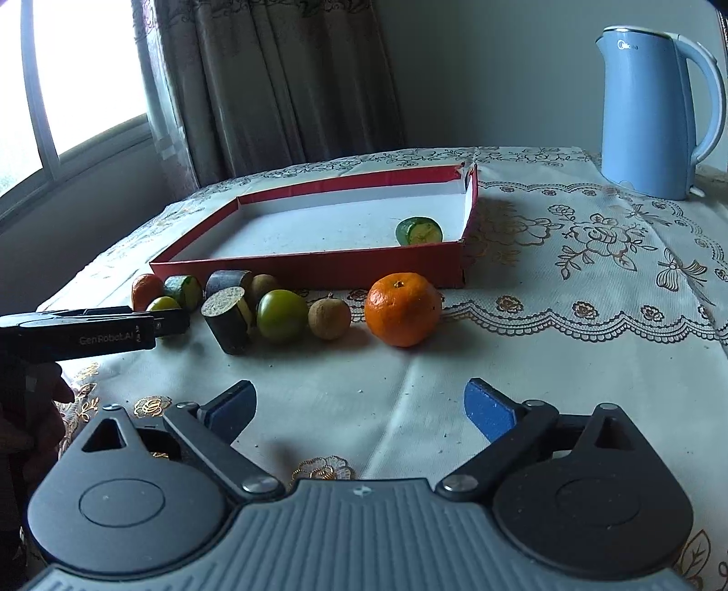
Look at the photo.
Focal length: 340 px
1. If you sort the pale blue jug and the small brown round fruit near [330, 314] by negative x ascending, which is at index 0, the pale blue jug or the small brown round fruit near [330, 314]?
the pale blue jug
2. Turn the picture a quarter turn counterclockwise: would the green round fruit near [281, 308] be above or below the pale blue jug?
below
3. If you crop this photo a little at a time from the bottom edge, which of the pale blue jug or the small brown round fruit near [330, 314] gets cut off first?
the small brown round fruit
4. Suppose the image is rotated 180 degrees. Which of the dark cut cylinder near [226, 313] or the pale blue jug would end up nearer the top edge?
the dark cut cylinder
